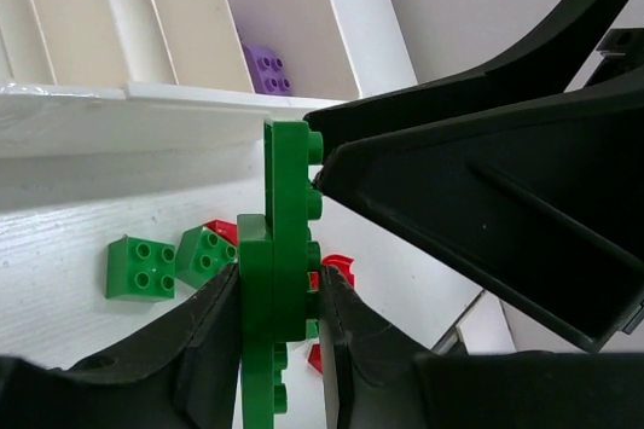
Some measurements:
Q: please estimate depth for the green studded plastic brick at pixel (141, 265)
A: In this image, the depth of the green studded plastic brick at pixel (141, 265) is roughly 255 millimetres.
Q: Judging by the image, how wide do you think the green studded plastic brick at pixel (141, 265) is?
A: The physical width of the green studded plastic brick at pixel (141, 265) comes out to 35 millimetres.
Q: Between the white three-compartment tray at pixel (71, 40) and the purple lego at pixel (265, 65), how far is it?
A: The distance separating the purple lego at pixel (265, 65) and the white three-compartment tray at pixel (71, 40) is roughly 136 millimetres.
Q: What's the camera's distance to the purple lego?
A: The purple lego lies at roughly 338 millimetres from the camera.
